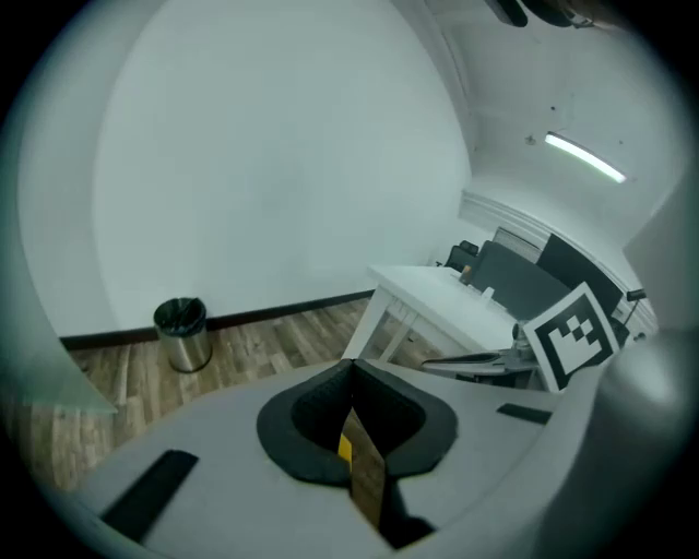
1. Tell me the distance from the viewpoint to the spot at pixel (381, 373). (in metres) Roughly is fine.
0.08 metres
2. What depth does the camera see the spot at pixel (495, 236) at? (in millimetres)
2715 millimetres
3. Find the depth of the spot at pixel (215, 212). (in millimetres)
601 millimetres
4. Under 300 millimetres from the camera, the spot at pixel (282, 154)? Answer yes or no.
No
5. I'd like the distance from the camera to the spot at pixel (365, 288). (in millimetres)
1865 millimetres
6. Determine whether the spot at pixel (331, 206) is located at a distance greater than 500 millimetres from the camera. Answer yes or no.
Yes
